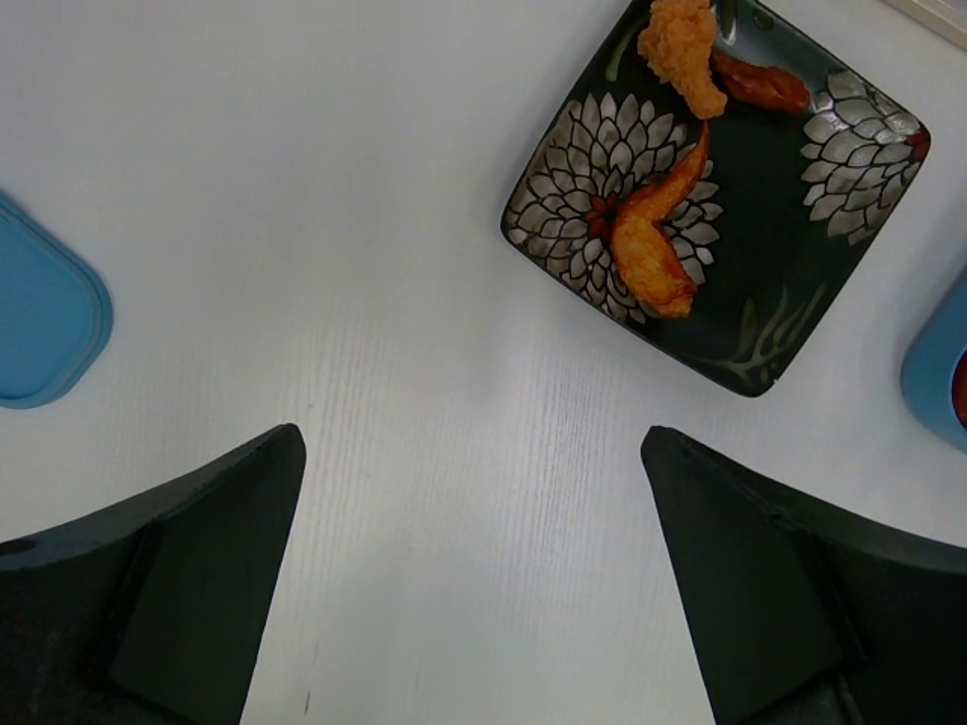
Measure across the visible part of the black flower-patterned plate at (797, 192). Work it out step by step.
Physical size ≈ 19.4 cm
Edges: (575, 86), (850, 273)
Apparent size = √((850 - 575)² + (273 - 86)²) = 333 px
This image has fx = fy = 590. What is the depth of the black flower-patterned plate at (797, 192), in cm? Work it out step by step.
Depth = focal length · physical size / apparent size = 590 · 19.4 / 333 = 34.4 cm
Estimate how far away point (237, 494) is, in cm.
11.0
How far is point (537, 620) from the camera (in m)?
0.379
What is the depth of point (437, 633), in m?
0.378
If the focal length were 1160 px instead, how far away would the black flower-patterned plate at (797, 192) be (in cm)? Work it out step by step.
Depth = focal length · physical size / apparent size = 1160 · 19.4 / 333 = 67.6 cm
